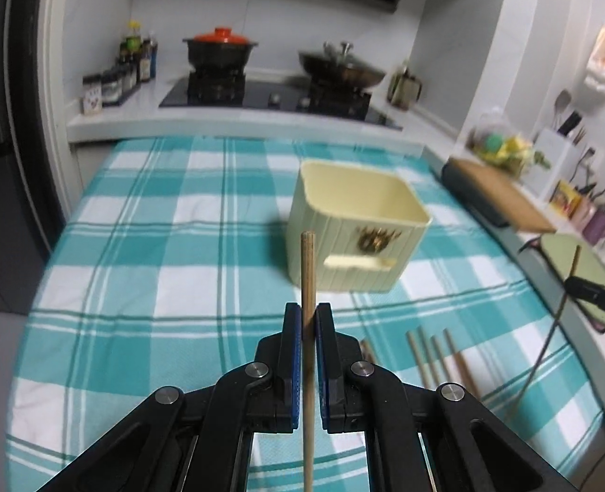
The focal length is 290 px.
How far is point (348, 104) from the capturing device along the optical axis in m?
0.911

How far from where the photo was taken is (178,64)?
94.2 cm

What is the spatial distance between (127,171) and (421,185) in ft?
2.262

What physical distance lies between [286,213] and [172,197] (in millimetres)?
201

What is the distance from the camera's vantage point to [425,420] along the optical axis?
6.6 cm

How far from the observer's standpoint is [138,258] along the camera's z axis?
0.351m

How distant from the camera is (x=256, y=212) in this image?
0.476 metres

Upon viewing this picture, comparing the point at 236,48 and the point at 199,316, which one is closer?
the point at 199,316

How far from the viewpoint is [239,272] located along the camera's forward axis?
0.375 meters

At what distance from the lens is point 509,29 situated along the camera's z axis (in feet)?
1.994

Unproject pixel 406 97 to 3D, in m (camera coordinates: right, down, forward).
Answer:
(0.460, -0.658, 1.114)

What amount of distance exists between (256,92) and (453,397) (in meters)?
0.988

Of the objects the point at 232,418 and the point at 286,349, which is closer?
the point at 232,418

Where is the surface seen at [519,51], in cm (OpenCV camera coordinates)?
(80.8, -71.4, 66.7)

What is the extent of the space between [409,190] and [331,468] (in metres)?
0.357

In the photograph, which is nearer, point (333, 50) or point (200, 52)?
point (333, 50)

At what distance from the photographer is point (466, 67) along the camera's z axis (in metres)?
0.803
